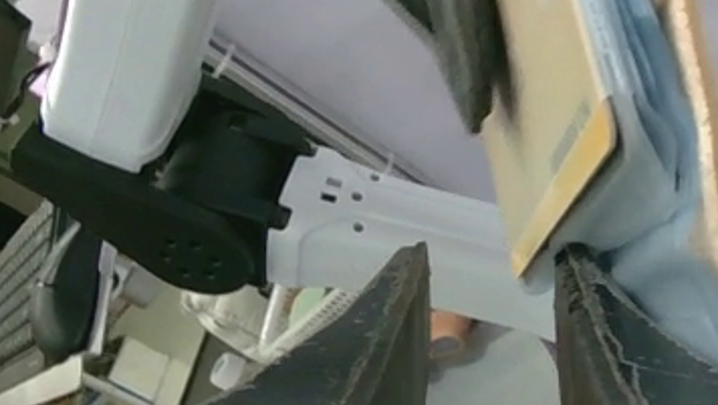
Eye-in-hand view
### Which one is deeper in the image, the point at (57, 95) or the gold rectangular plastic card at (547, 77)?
the point at (57, 95)

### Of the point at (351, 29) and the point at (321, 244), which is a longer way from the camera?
the point at (351, 29)

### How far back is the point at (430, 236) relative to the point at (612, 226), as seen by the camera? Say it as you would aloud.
twelve inches

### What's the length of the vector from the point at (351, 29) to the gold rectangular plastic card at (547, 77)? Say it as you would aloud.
twenty-four inches

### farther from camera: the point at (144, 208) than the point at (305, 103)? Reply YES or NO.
NO

